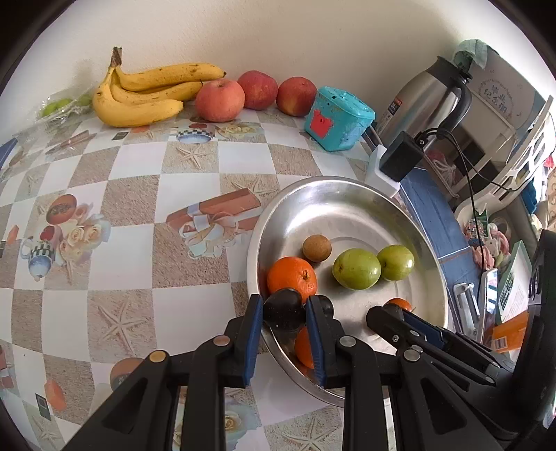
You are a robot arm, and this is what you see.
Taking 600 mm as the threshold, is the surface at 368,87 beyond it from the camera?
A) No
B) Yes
A
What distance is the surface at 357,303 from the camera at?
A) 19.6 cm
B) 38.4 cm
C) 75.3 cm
A
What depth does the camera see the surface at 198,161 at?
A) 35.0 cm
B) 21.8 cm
B
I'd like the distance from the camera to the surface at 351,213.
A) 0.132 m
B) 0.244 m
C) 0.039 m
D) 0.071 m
B
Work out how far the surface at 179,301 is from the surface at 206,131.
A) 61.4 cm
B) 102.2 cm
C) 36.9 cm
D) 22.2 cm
D
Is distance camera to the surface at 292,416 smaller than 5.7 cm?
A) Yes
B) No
B
